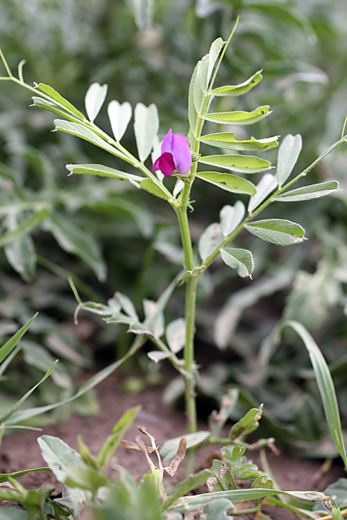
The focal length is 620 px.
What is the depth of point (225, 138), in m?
0.189
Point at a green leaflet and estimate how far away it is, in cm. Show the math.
Location: (239, 144)
Edge pixels: (199, 139), (277, 145)
Span in the image = sqrt((277 - 199)^2 + (145 - 139)^2) = 78 px
Real span: about 2.4 cm
Depth = focal length * real span / span in the image = 620 * 2.4 / 78 = 19.1 cm
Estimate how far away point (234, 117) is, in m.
0.189
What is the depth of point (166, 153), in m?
0.181
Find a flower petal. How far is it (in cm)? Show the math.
Location: (181, 154)
Edge pixels: (178, 135), (184, 173)
Span in the image = sqrt((184 - 178)^2 + (173 - 135)^2) = 38 px
Real span: about 1.1 cm
Depth = focal length * real span / span in the image = 620 * 1.1 / 38 = 17.9 cm
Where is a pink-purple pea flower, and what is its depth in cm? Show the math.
Location: (173, 155)
Edge pixels: (168, 176), (178, 135)
Span in the image = sqrt((178 - 168)^2 + (176 - 135)^2) = 42 px
Real span: about 1.2 cm
Depth = focal length * real span / span in the image = 620 * 1.2 / 42 = 17.7 cm
